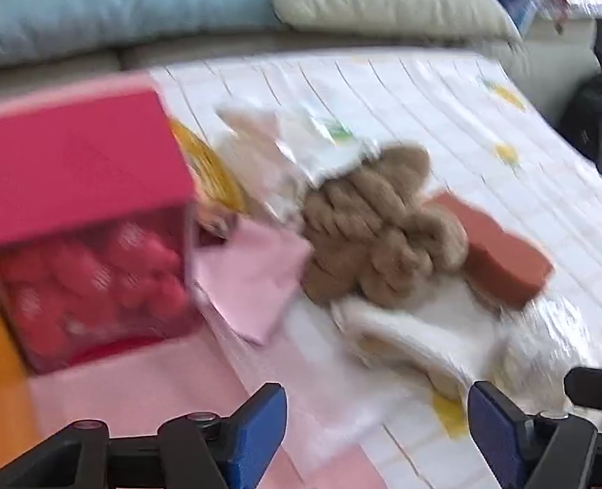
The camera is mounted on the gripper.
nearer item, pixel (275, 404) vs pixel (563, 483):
pixel (563, 483)
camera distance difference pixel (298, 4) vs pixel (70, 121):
35 cm
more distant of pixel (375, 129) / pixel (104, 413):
pixel (375, 129)
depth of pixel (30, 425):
25 cm
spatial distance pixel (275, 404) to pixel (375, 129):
46 cm
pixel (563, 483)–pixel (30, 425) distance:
27 cm
